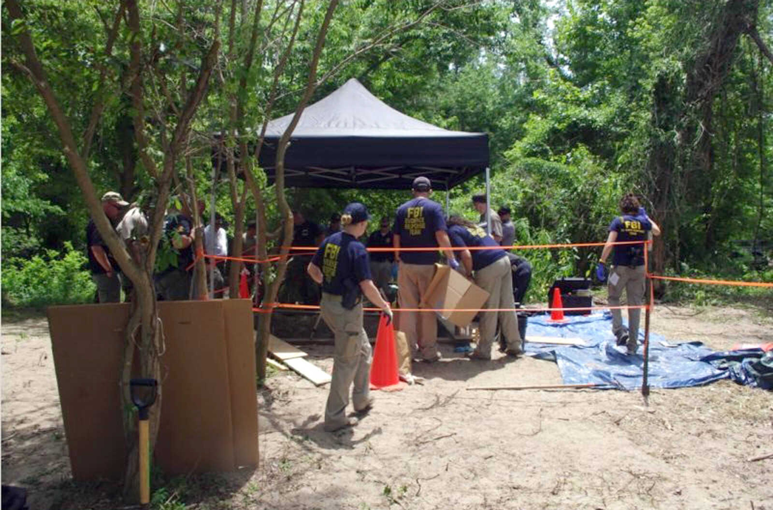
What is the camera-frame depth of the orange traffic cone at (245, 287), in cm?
939.1
